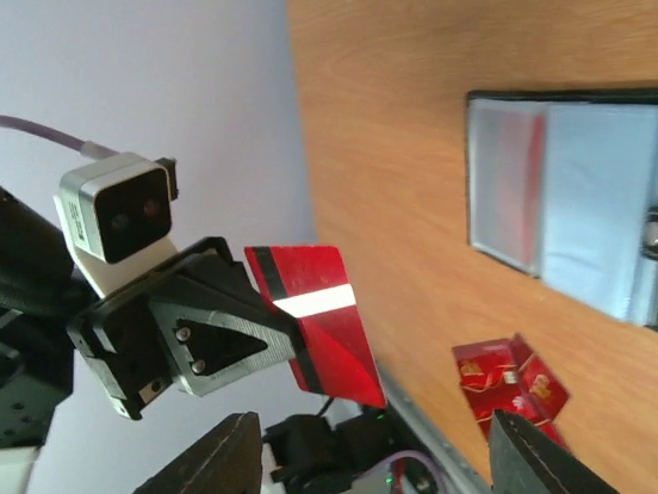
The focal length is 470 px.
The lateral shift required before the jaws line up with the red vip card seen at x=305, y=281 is 0.030 metres left.
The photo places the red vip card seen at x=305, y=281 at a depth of 0.203 metres.
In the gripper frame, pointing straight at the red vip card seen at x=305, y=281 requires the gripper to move down.
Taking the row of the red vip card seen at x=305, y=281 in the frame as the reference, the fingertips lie below it.
